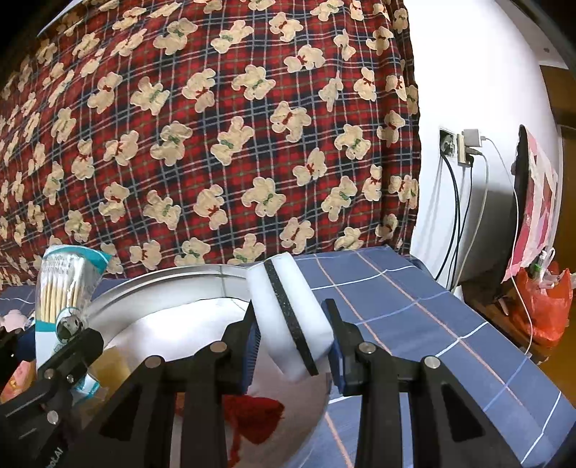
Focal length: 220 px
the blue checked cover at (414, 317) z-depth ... 9.9 in.
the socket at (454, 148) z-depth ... 17.7 in.
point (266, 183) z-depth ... 14.8 in.
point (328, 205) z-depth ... 16.5 in.
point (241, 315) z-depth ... 10.4 in.
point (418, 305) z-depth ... 10.7 in.
